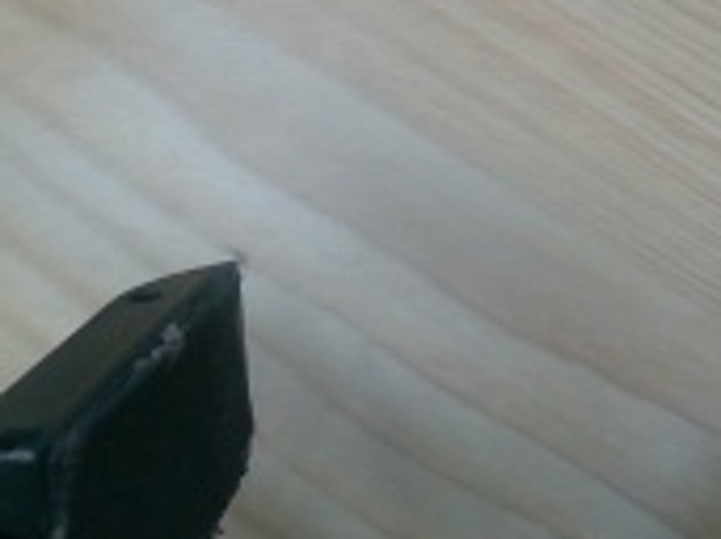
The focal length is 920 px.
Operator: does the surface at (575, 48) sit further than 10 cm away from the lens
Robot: Yes
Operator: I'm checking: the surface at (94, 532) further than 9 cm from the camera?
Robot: No
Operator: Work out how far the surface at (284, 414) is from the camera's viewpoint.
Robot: 11.7 cm
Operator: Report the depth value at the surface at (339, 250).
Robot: 12.7 cm
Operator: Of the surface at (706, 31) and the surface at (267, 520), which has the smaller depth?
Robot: The surface at (267, 520)
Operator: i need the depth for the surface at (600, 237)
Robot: 12.9 cm
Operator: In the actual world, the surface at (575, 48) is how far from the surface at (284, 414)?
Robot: 7.4 cm
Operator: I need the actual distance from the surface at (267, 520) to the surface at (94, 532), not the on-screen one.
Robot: 4.4 cm
